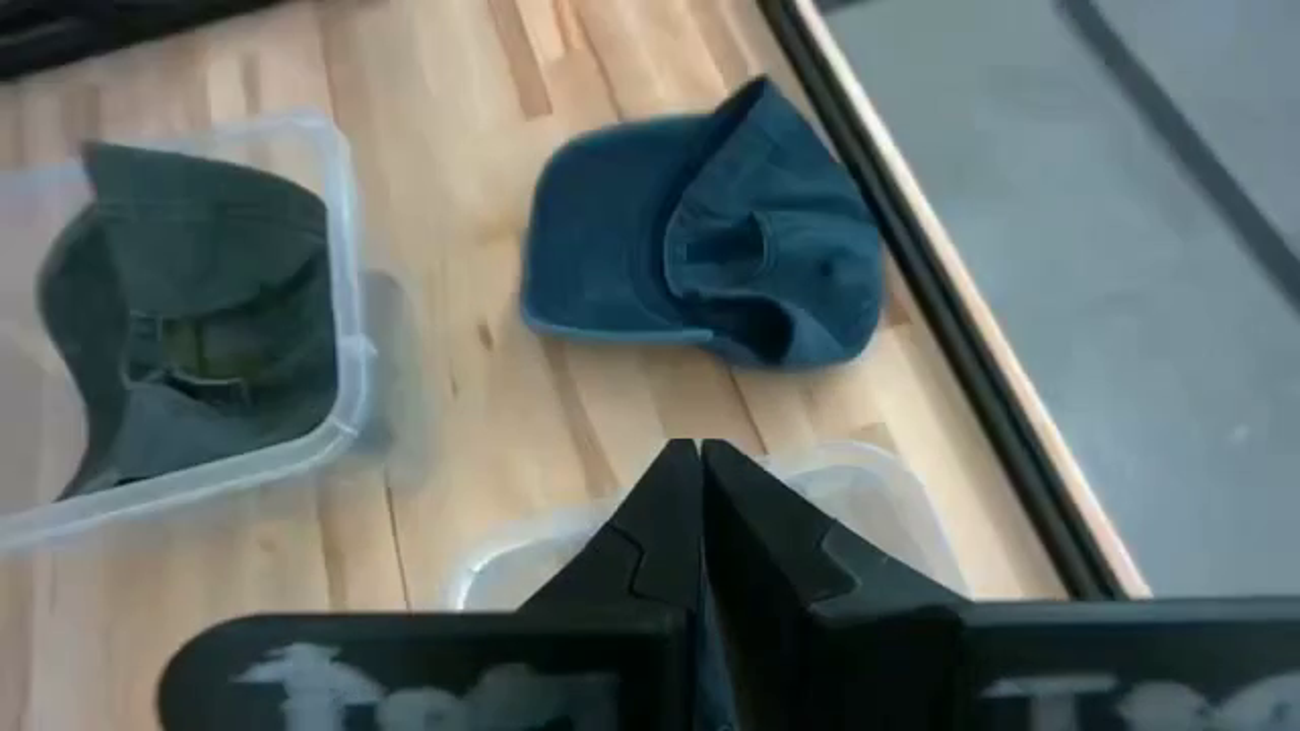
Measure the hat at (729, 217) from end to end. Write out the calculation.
Actual size ≈ 23.4 cm
Endpoints: (537, 186), (878, 241)
Size in pixels = √((878 - 537)² + (241 - 186)²) = 345 px
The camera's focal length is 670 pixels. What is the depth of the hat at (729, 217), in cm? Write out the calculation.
Distance from the camera = focal length · actual size / size in pixels = 670 · 23.4 / 345 = 45.4 cm
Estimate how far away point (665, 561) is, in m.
0.067
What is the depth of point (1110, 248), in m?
1.351
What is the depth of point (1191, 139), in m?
1.433
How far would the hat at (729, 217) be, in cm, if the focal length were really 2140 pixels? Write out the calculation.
Distance from the camera = focal length · actual size / size in pixels = 2140 · 23.4 / 345 = 145.1 cm
